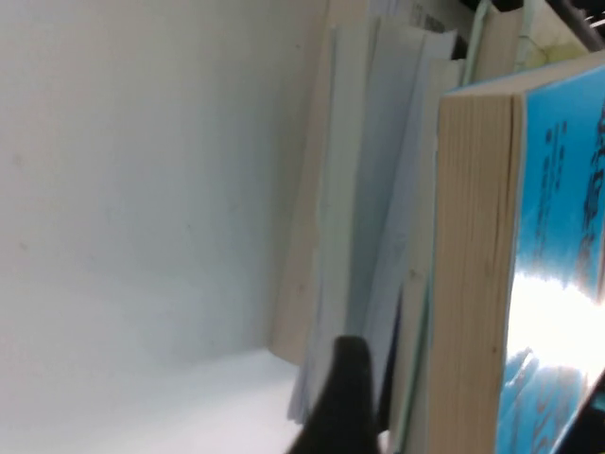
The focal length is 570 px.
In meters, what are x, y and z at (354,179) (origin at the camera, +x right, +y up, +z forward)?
(0.022, 0.022, 0.226)

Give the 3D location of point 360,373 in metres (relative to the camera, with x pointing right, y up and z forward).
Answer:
(0.010, -0.023, 0.095)

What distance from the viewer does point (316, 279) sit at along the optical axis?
24.6 centimetres

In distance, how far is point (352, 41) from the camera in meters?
0.23

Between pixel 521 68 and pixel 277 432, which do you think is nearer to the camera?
pixel 521 68

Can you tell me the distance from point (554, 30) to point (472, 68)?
0.04 m

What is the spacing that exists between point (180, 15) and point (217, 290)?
122mm

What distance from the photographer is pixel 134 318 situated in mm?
237

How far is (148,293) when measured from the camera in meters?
0.24

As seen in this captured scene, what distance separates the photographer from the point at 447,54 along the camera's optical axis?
236 millimetres

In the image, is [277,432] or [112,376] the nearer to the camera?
[112,376]

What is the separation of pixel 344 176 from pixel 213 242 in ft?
0.24

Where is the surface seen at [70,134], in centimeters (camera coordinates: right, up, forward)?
(-8.2, 3.6, 20.8)

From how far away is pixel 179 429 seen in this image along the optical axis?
0.865 feet

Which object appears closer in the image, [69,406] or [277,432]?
[69,406]

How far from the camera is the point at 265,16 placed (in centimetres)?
27.2

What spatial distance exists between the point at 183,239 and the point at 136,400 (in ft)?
0.23

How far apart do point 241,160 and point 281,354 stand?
0.10 m

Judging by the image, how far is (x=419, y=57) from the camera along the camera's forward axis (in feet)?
0.81

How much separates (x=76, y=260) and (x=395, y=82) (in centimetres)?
14.4

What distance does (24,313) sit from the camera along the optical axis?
7.96 inches
